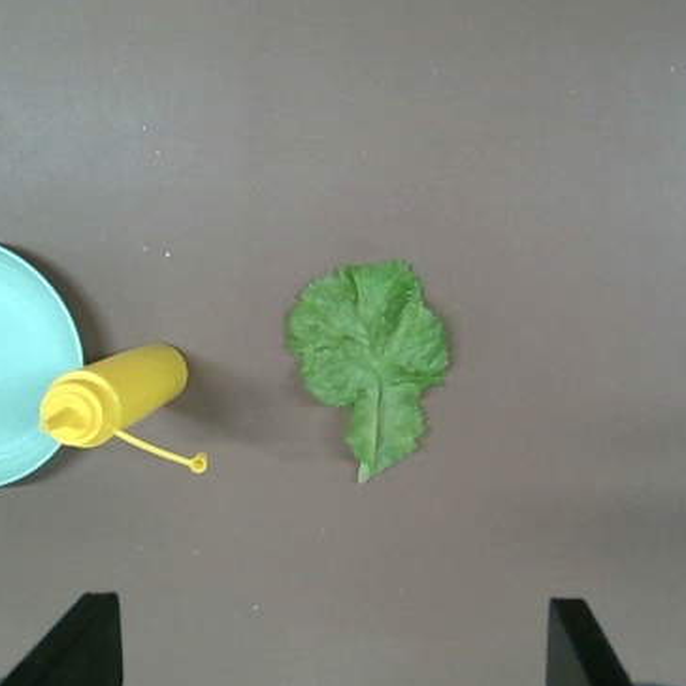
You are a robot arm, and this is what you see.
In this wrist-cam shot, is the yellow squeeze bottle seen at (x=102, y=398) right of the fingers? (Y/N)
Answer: N.
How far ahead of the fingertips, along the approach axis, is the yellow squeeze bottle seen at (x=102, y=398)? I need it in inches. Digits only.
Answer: 10.7
